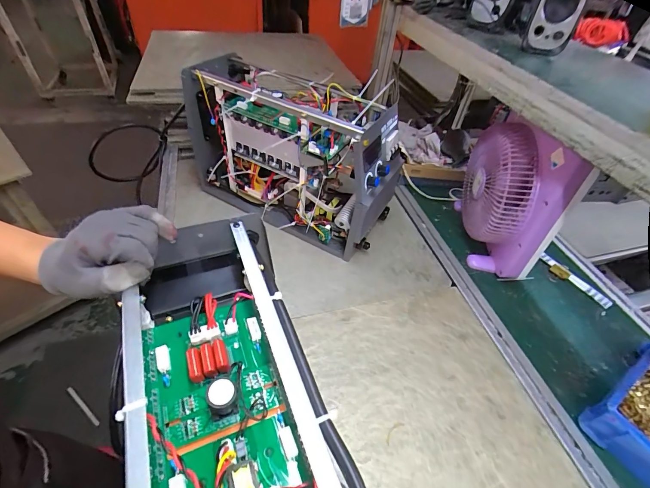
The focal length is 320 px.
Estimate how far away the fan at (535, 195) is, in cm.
71.3
